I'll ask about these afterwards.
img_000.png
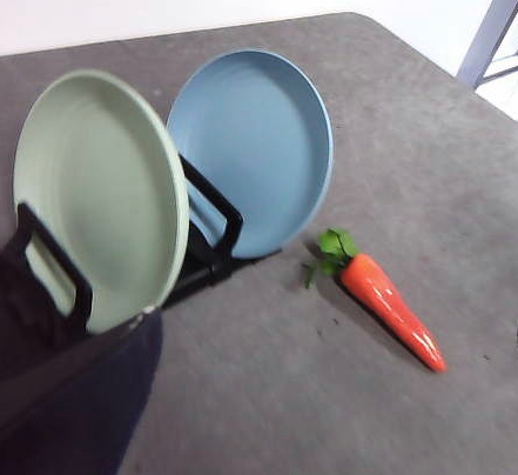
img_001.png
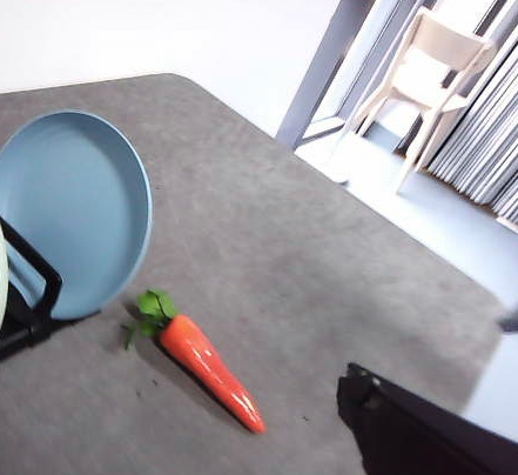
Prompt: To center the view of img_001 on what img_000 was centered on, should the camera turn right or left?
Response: left

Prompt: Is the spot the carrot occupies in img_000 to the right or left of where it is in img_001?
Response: right

